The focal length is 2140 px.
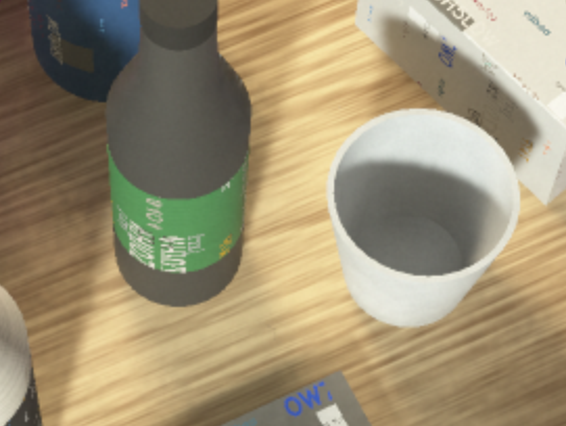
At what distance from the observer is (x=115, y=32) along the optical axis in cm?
96.7

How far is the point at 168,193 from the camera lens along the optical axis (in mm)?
881

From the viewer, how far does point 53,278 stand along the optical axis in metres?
0.99

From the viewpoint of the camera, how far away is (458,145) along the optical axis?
0.96 meters

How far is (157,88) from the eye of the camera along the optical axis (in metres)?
0.83

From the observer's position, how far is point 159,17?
2.590 feet
